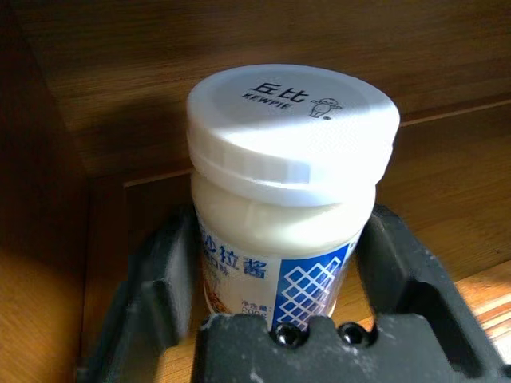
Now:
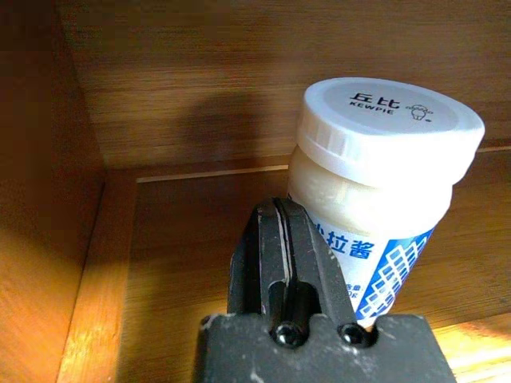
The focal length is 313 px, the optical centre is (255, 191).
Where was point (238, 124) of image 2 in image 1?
hidden
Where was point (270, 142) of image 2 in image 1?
hidden
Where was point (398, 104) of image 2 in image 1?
moved
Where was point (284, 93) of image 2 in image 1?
hidden
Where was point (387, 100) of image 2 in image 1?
moved
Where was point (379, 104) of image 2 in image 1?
moved
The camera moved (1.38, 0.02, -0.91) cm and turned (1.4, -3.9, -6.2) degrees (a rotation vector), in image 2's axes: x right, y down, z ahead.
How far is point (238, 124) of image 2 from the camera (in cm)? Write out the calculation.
In image 1: hidden, so can't triangulate
Depth ~ 24.2 cm
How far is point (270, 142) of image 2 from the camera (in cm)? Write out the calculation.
In image 1: hidden, so can't triangulate
Depth ~ 25.7 cm
